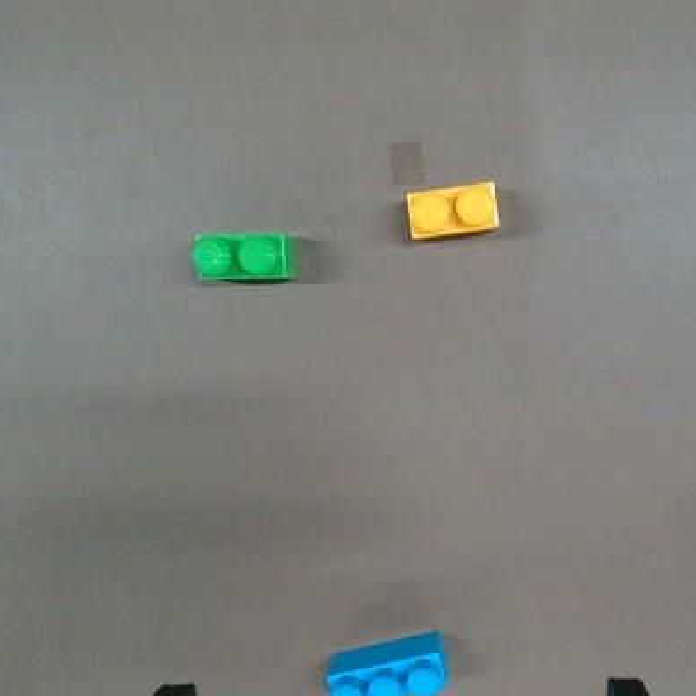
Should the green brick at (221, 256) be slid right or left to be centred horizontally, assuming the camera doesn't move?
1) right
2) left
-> 1) right
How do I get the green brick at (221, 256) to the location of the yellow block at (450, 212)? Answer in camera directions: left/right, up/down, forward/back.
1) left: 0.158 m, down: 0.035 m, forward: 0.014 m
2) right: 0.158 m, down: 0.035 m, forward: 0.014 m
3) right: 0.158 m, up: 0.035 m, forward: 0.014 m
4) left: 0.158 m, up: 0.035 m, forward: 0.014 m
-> 3) right: 0.158 m, up: 0.035 m, forward: 0.014 m
